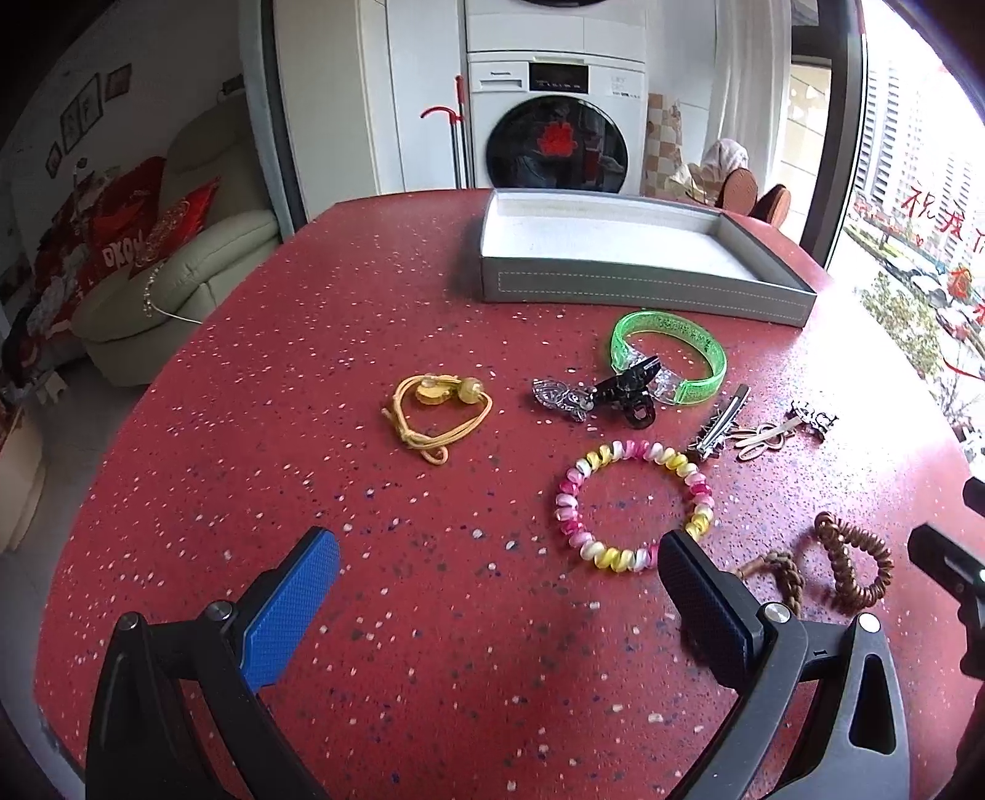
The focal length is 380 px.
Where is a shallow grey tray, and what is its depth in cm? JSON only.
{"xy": [548, 245], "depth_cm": 32.9}
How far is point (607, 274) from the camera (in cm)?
24.1
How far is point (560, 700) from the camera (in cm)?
10.5
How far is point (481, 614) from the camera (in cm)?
12.8
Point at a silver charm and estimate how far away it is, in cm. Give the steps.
Location: (555, 396)
Opposite edges: (533, 393), (593, 407)
Span in pixels = sqrt((593 - 533)^2 + (407 - 393)^2) = 62 px
True span: about 3.2 cm
Distance from the camera = focal length * true span / span in pixels = 380 * 3.2 / 62 = 19.6 cm
